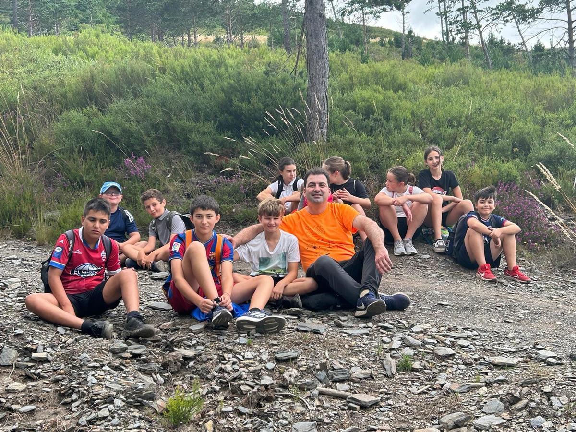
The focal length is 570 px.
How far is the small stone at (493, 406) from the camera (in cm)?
352.9
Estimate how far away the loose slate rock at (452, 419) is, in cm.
339.1
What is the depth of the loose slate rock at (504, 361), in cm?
430.5
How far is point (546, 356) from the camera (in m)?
4.461
